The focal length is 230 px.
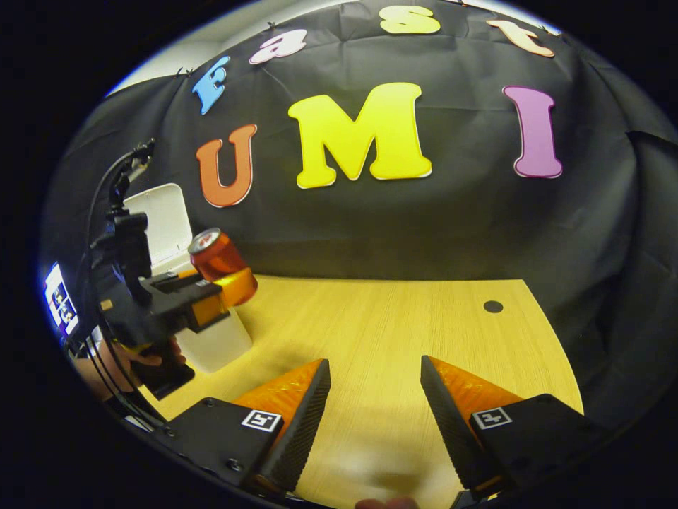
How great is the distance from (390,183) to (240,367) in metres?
0.61

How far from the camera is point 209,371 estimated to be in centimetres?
40.4

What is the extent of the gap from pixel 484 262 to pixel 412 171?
355 mm

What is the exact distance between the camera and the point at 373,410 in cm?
29.2

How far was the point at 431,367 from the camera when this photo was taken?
0.388 ft

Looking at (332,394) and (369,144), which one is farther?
(369,144)

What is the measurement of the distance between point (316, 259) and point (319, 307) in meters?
0.19

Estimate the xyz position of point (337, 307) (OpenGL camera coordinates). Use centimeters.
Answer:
(-0.6, -16.4, -60.9)

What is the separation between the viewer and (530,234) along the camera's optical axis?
1.484ft

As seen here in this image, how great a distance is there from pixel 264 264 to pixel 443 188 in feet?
2.17

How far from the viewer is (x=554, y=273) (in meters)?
0.47

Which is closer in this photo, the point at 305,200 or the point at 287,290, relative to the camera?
the point at 305,200

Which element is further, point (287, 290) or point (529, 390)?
point (287, 290)

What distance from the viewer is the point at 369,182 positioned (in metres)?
0.54

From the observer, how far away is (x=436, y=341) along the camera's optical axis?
41.8cm

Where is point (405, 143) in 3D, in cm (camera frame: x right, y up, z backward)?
(14.4, 30.1, -46.0)

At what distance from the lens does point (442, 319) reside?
0.48 m
